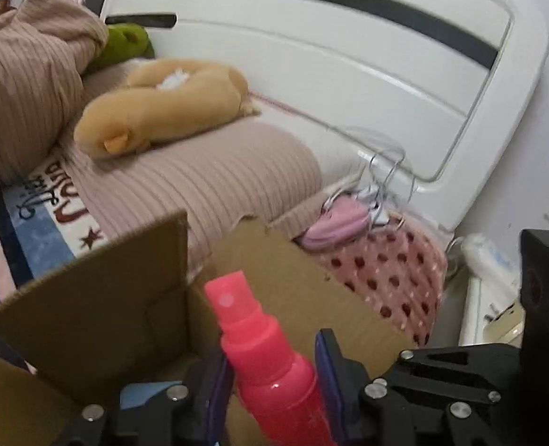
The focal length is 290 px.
How far off is the spot at (340, 299) from whoever took this picture? Roughly is fine.
Answer: 0.17m
Please tell me the depth of the spot at (215, 27) as seen from the camera. Roughly is fine.
Answer: 0.62m
Which one's nearer, the spot at (332, 68) or the spot at (465, 79)?
Answer: the spot at (465, 79)
The spot at (367, 237): more than 0.2m from the lens or not? (Y/N)
Answer: Y
